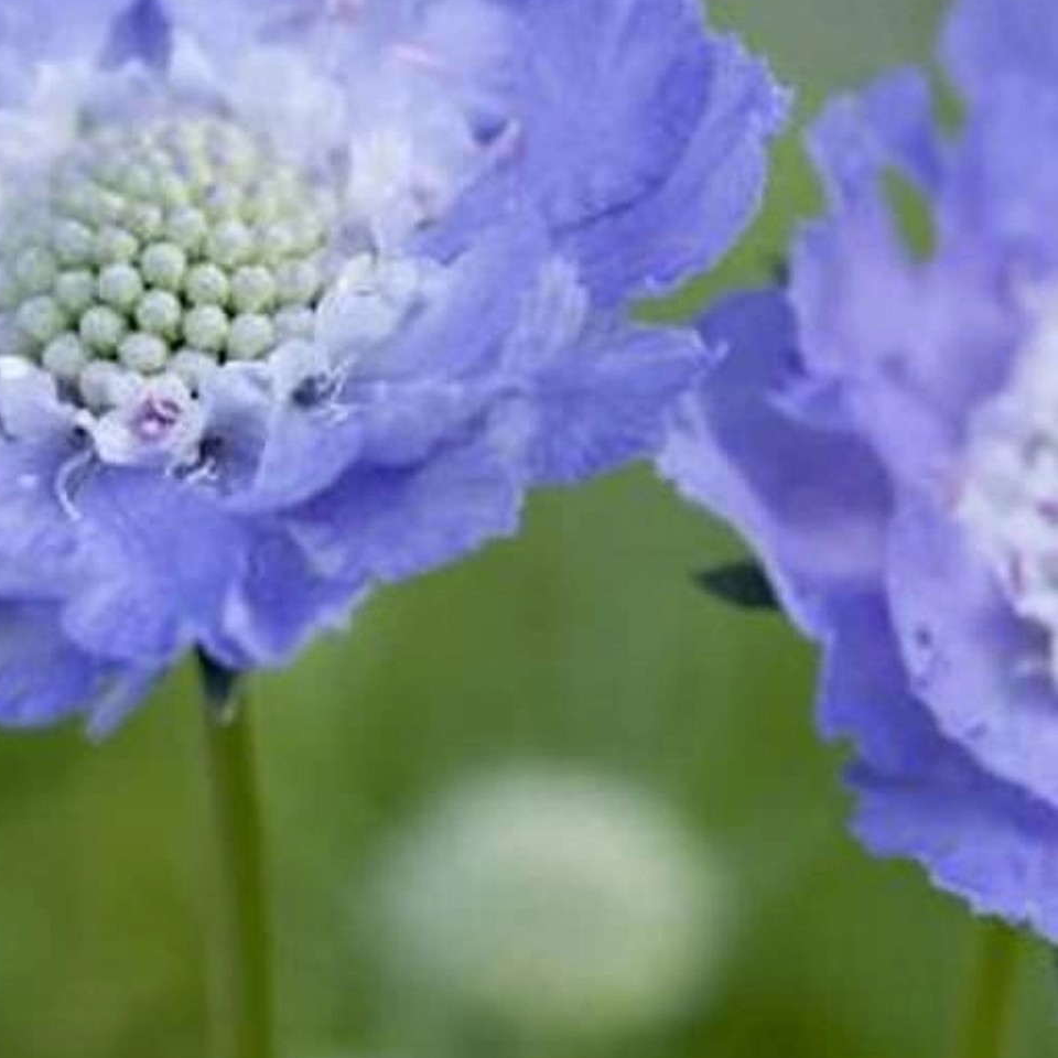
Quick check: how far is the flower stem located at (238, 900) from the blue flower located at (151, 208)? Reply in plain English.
roughly 4.1cm

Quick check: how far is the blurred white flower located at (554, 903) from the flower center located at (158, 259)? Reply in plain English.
roughly 8.8cm

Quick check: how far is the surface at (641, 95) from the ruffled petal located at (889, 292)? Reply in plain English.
roughly 2.6cm

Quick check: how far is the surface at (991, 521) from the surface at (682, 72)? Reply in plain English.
roughly 3.5cm

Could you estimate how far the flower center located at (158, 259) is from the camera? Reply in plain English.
Around 36.6cm.

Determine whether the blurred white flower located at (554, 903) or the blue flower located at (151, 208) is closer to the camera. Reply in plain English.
The blue flower is in front.

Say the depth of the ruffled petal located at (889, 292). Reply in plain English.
Somewhere near 37.0cm.

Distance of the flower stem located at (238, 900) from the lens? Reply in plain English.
The camera is 35.0cm from the flower stem located at (238, 900).

